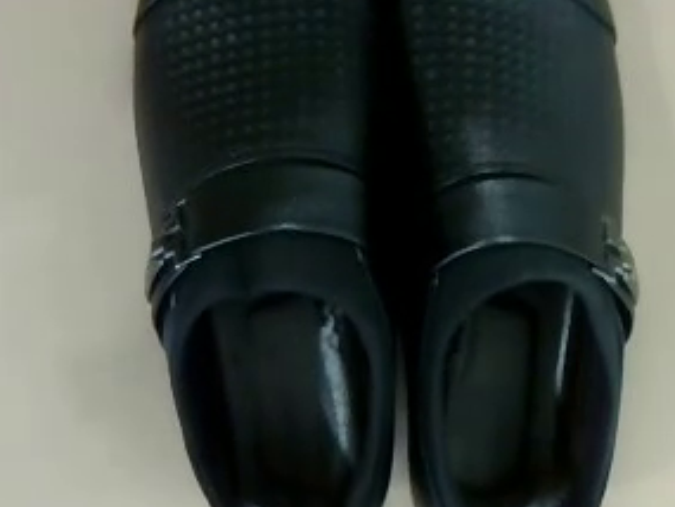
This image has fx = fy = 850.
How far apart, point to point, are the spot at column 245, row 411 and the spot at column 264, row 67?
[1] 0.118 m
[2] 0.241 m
[1]
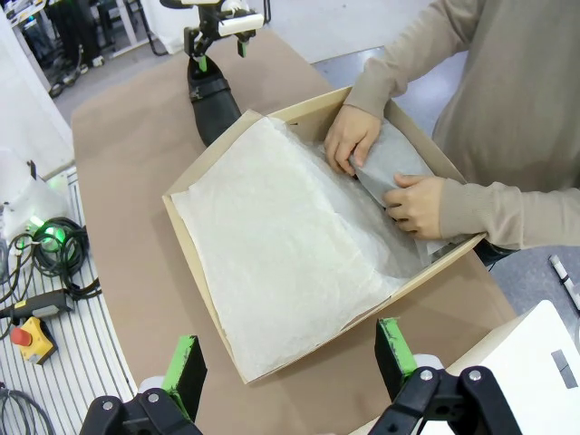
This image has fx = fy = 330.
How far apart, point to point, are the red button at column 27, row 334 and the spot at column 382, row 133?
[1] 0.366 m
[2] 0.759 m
[2]
